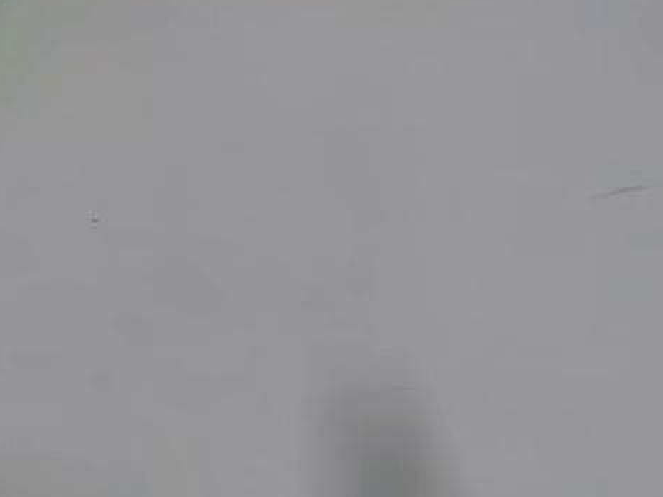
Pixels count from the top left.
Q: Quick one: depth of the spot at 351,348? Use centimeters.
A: Somewhere near 22 cm.
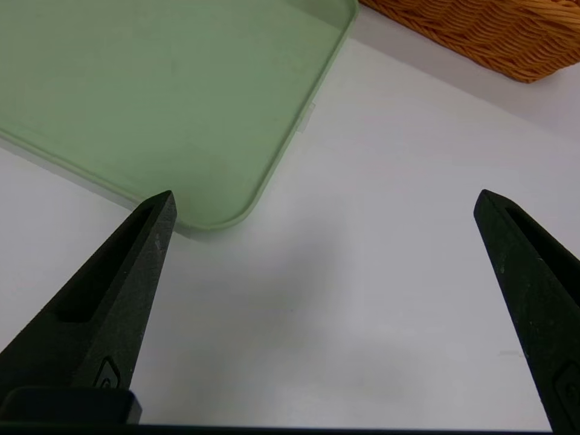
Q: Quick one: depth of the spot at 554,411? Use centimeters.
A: Somewhere near 8 cm.
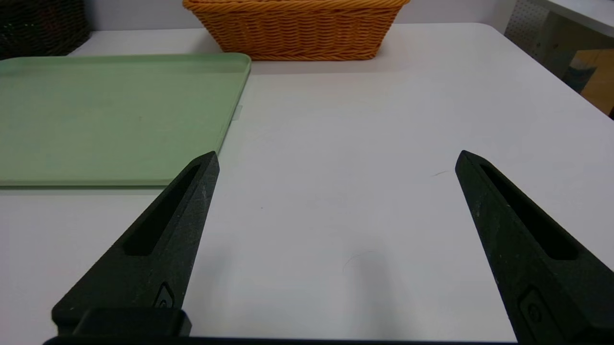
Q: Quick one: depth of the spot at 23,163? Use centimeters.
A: Somewhere near 29 cm.
